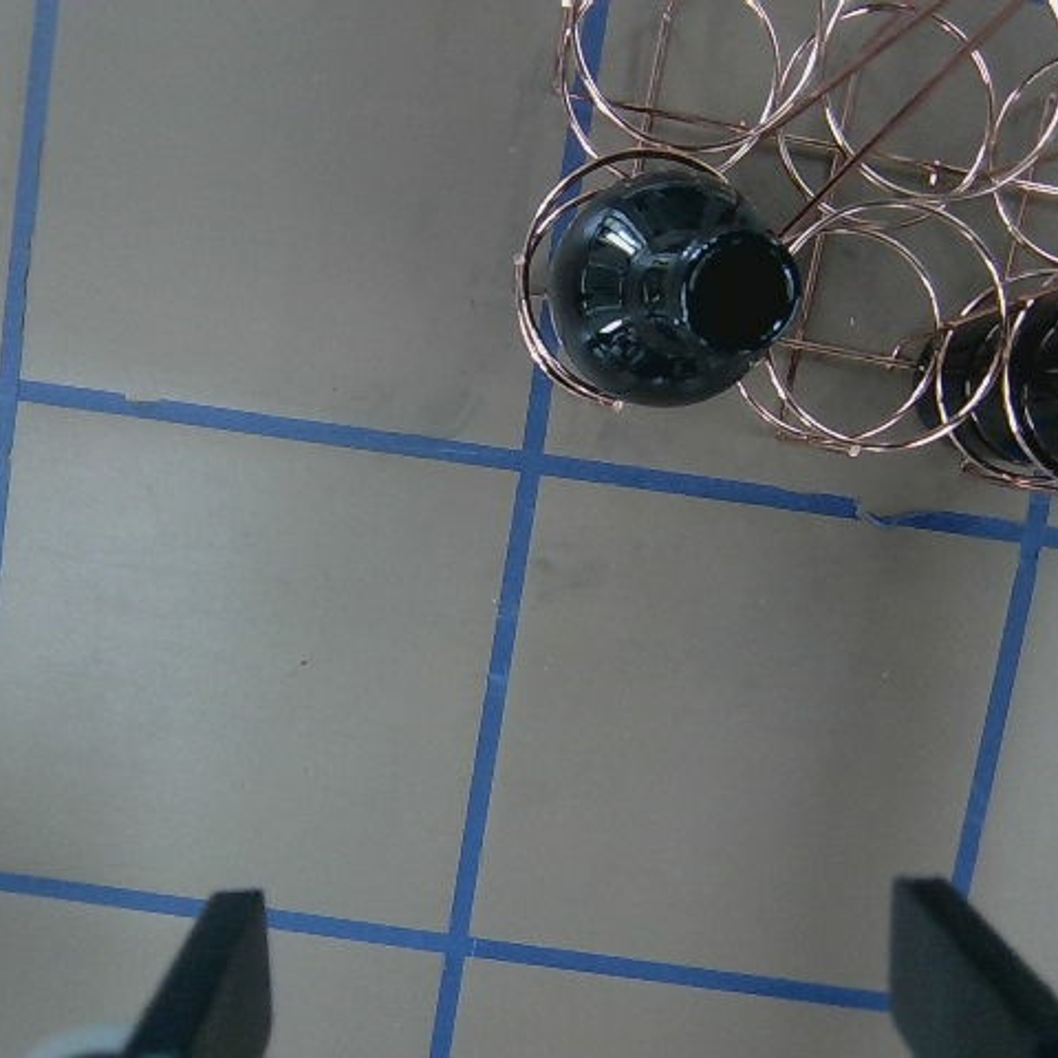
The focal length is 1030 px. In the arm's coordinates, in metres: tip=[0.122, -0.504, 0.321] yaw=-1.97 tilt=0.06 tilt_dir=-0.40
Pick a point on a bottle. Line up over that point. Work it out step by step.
Bottle: at (675, 287)
Spot straight below the gripper: (524, 617)
Gap right in the image ≈ 0.029 m
Gap up in the image ≈ 0.107 m
Image right, in the arm's axes = (cos(yaw), sin(yaw)) = (cos(-1.97), sin(-1.97)) = (-0.389, -0.921)
Image up, in the arm's axes = (-sin(yaw), cos(yaw)) = (0.921, -0.389)
Move = gap right · image right + gap up · image up = 0.029 · (-0.389, -0.921) + 0.107 · (0.921, -0.389) = (0.087, -0.068) m
New position = tip + move = (0.122, -0.504) + (0.087, -0.068) = (0.209, -0.572) m
Distance to move = √(0.087² + (-0.068)²) = 0.110 m
Lined up before the move (within 0.02 m)? 0.110 ≥ 0.02, so no
